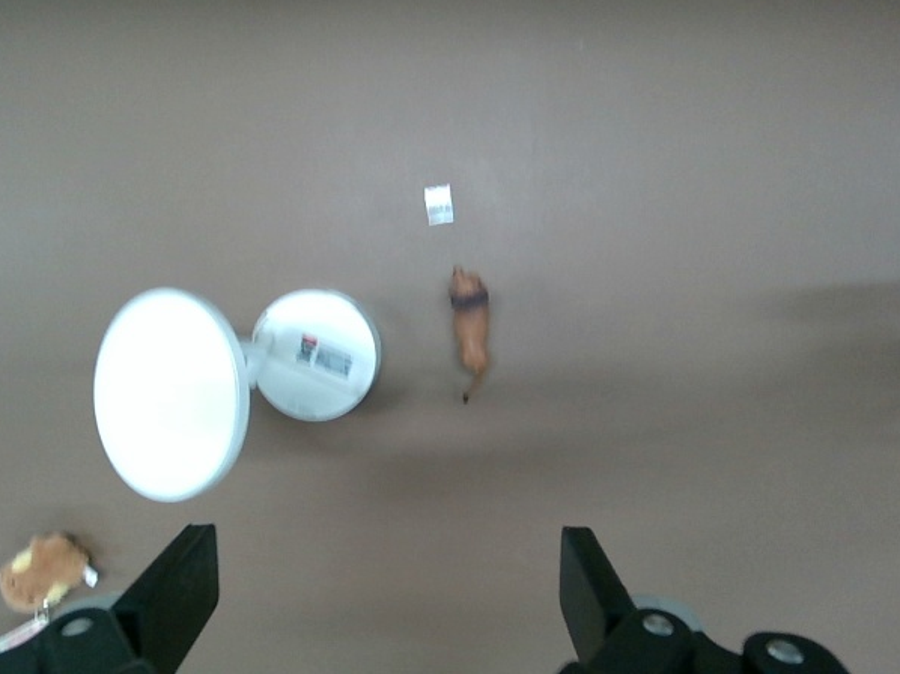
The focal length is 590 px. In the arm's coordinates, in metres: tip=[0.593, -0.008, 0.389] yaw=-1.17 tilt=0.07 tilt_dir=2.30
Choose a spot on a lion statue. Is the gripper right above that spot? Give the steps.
Lion statue: pixel (470, 331)
Where the gripper would land: (444, 338)
Offset right in the picture ≈ 0.025 m
Offset up in the picture ≈ 0.012 m
Picture right, in the arm's axes = (cos(yaw), sin(yaw)) = (cos(-1.17), sin(-1.17)) = (0.390, -0.921)
Picture up, in the arm's axes = (-sin(yaw), cos(yaw)) = (0.921, 0.390)
Move = offset right * picture right + offset up * picture up = 0.025 * (0.390, -0.921) + 0.012 * (0.921, 0.390) = (0.021, -0.018) m
Target = tip + move = (0.593, -0.008) + (0.021, -0.018) = (0.614, -0.026) m
Length of the move = sqrt(0.021^2 + (-0.018)^2) = 0.028 m
Lined up (within 0.02 m)? 0.028 >= 0.02, so no
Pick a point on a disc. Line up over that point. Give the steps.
Disc: pixel (170, 391)
Where the gripper would land: (444, 338)
Offset right in the picture ≈ -0.143 m
Offset up in the picture ≈ 0.006 m (as if seen from straight overhead; perspective puts the point's pixel below the landing spot)
Picture right, in the arm's axes = (cos(yaw), sin(yaw)) = (cos(-1.17), sin(-1.17)) = (0.390, -0.921)
Picture up, in the arm's axes = (-sin(yaw), cos(yaw)) = (0.921, 0.390)
Move = offset right * picture right + offset up * picture up = -0.143 * (0.390, -0.921) + 0.006 * (0.921, 0.390) = (-0.050, 0.134) m
Target = tip + move = (0.593, -0.008) + (-0.050, 0.134) = (0.543, 0.126) m
Length of the move = sqrt((-0.050)^2 + 0.134^2) = 0.143 m
Lined up before moving (within 0.02 m)? 0.143 >= 0.02, so no
